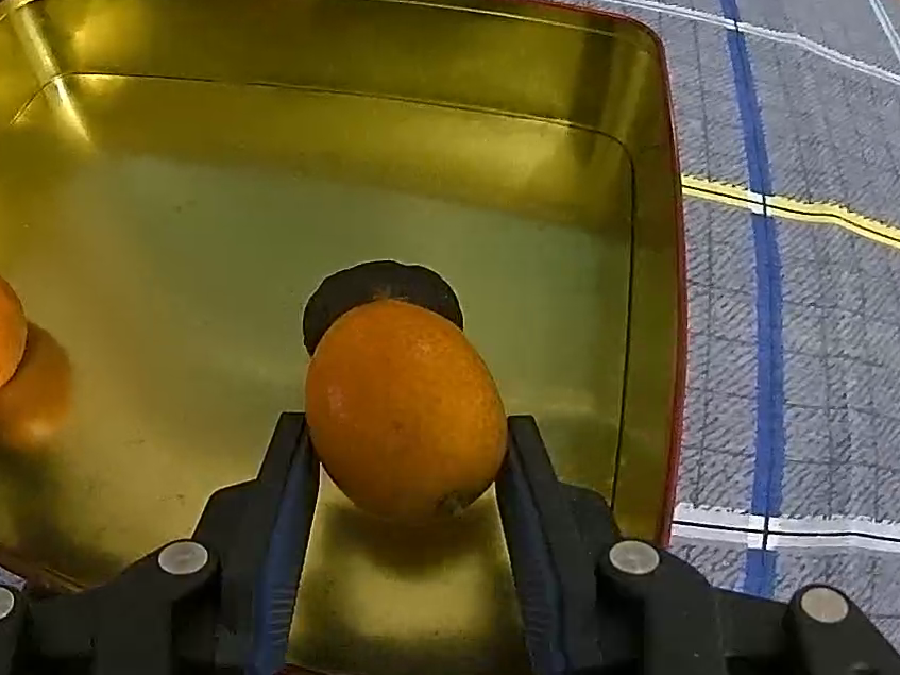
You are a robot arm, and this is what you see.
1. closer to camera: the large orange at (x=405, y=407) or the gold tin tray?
the large orange
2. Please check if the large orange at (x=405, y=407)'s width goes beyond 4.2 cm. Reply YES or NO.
NO
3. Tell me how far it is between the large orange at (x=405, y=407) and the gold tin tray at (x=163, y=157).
15 cm
